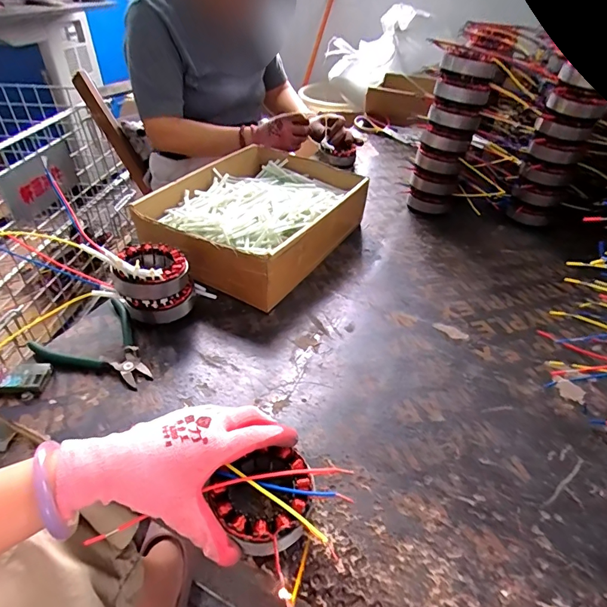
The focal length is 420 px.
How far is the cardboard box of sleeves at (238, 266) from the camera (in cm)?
68.6
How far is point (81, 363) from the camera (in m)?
0.479
